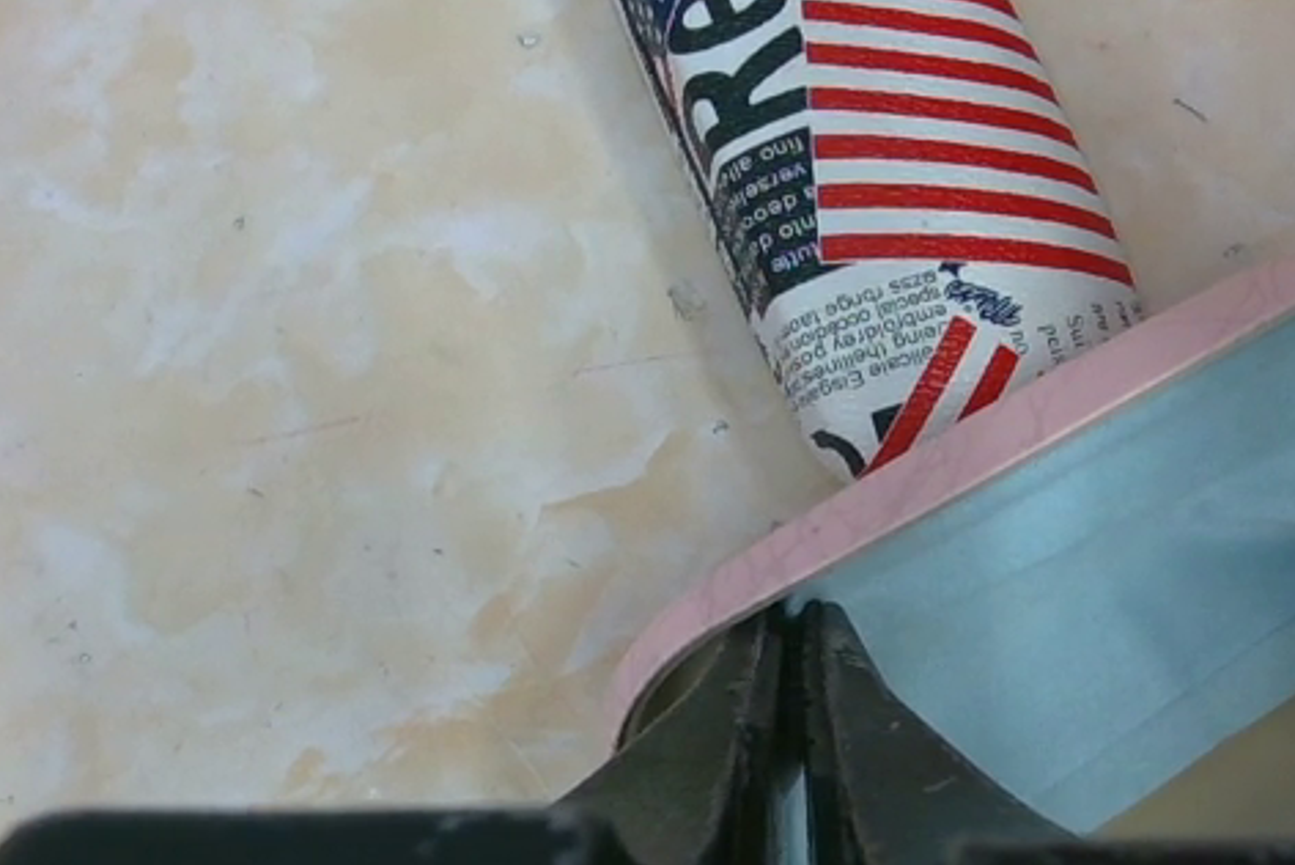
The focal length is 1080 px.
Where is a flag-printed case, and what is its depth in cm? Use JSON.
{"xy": [843, 94], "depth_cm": 16.2}
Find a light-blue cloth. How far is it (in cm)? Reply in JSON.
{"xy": [1131, 578], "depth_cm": 17.0}
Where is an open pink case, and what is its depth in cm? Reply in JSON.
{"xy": [1049, 421], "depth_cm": 14.2}
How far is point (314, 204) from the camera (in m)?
0.196
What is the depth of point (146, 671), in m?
0.176
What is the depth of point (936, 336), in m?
0.156
